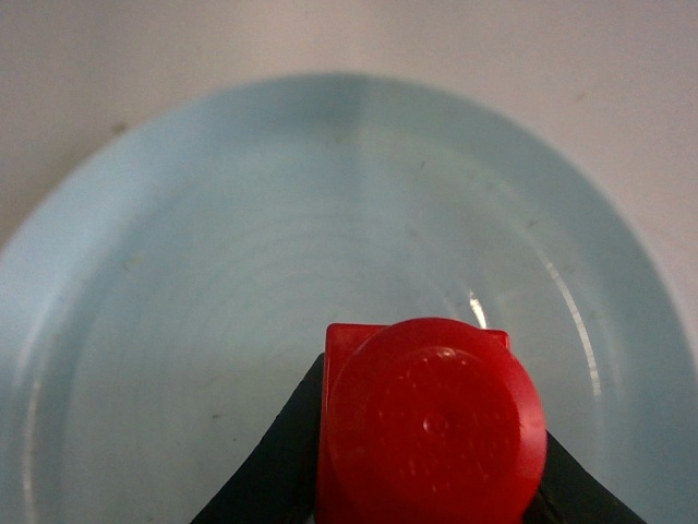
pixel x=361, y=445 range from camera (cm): 6.1
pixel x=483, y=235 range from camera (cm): 13.6
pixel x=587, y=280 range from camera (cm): 12.5
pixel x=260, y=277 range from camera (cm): 13.4
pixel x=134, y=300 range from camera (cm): 13.4
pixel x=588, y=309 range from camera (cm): 12.3
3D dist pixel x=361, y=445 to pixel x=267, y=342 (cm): 7.1
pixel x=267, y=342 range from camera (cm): 12.7
